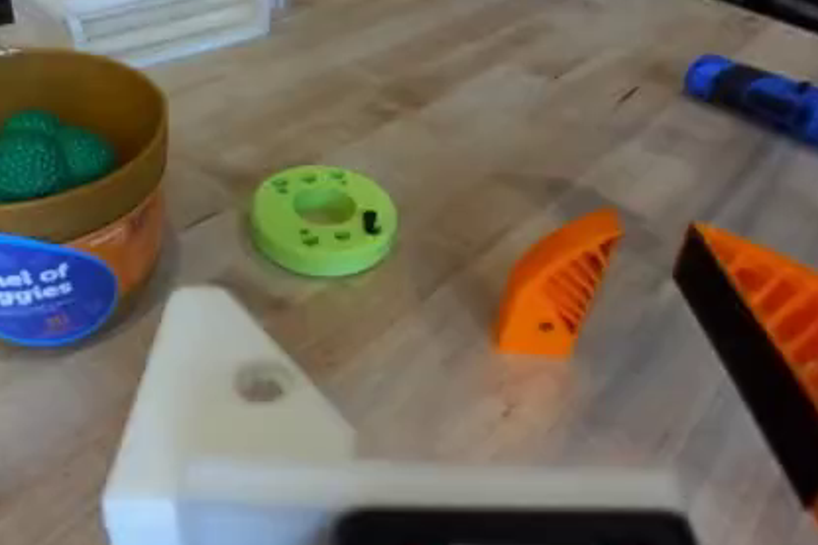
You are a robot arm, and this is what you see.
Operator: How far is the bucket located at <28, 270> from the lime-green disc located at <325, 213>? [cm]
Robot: about 19.0 centimetres
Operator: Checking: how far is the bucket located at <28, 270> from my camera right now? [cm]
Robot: about 30.4 centimetres
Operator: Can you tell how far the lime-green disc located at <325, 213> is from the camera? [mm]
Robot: about 449 millimetres
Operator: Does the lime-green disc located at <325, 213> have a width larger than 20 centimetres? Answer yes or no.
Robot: no
